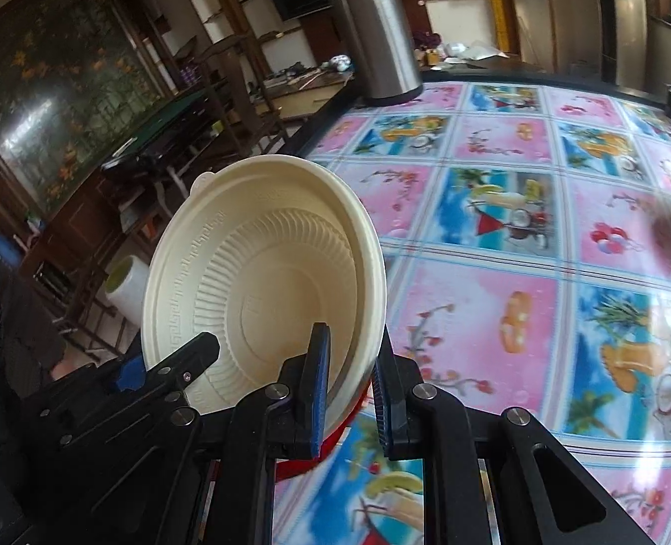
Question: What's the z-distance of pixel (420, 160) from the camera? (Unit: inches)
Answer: 14.5

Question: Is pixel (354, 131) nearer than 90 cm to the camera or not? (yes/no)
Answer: Yes

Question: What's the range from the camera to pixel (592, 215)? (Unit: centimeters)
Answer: 22.8

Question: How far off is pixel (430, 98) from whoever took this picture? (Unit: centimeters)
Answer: 47.8

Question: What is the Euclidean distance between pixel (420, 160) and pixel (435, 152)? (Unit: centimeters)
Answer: 2.6

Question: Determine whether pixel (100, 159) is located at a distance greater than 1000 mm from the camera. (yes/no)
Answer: Yes

